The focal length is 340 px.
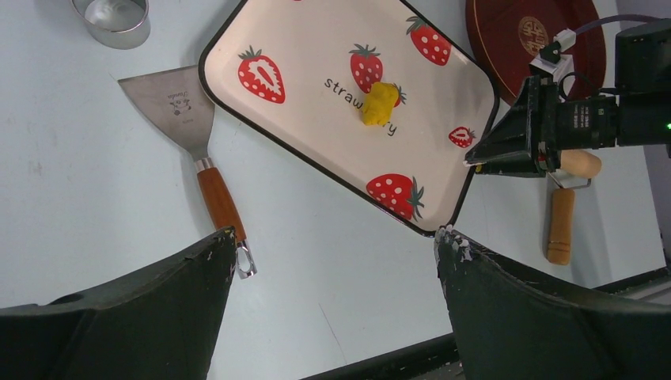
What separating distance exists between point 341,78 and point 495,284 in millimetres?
364

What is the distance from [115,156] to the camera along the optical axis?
0.316 m

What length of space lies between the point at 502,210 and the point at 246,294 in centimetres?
37.2

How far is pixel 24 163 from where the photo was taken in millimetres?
289

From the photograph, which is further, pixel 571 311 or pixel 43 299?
pixel 43 299

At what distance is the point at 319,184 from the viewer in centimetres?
39.0

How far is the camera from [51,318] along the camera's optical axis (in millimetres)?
54

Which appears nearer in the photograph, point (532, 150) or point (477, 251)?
point (477, 251)

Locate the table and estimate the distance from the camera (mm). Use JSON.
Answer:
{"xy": [95, 206], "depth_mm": 305}

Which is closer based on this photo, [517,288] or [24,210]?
[517,288]

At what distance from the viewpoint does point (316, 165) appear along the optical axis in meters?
0.391

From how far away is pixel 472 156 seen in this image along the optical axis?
434 mm

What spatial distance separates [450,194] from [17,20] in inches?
19.26

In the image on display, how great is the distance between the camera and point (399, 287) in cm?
41.6

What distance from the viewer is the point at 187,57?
351mm

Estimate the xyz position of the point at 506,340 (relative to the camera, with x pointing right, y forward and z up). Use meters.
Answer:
(0.043, 0.086, -0.038)

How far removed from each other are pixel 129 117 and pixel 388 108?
27.6cm

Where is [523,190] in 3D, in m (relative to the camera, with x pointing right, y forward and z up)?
(0.284, 0.518, 0.000)
